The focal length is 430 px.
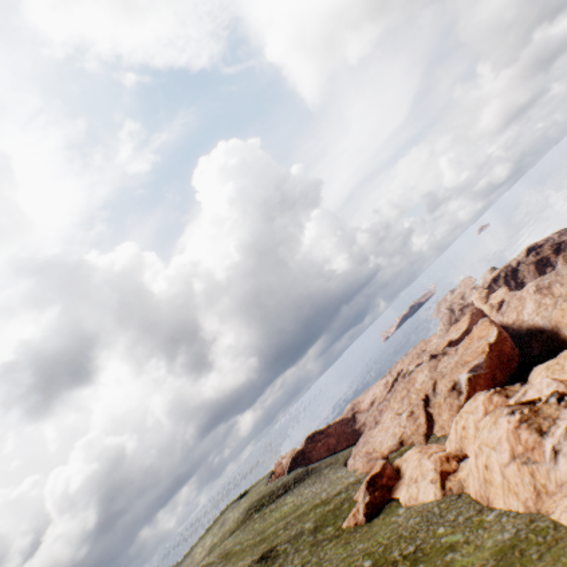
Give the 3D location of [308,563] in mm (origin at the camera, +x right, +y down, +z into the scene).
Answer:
(2751, 29427, 50625)

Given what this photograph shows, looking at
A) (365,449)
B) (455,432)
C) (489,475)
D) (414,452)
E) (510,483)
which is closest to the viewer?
(510,483)

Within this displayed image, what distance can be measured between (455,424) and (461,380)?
17530 millimetres

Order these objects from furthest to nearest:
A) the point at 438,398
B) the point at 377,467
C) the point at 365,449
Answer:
the point at 365,449 > the point at 438,398 > the point at 377,467

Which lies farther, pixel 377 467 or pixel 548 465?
pixel 377 467

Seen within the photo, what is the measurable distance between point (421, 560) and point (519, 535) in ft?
27.5

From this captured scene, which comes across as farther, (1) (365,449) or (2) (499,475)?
(1) (365,449)

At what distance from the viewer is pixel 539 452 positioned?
35.5 meters

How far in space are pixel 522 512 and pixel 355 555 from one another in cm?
1628

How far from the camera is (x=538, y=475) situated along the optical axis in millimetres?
35386

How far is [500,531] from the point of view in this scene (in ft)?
113

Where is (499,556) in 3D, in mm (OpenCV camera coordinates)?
(14201, 17590, 31008)

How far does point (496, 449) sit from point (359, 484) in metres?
35.0

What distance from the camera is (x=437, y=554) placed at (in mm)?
36851

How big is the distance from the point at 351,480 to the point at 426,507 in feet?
94.1

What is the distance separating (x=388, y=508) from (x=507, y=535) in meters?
23.8

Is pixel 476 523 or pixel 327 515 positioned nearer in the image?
pixel 476 523

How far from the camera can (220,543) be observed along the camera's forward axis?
86.9 m

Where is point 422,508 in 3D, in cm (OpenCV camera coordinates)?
(1417, 2230, 4715)

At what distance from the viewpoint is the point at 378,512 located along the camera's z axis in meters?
55.4

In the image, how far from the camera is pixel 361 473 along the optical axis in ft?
245

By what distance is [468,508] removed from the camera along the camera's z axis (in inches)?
1624

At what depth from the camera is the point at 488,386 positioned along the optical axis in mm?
71852
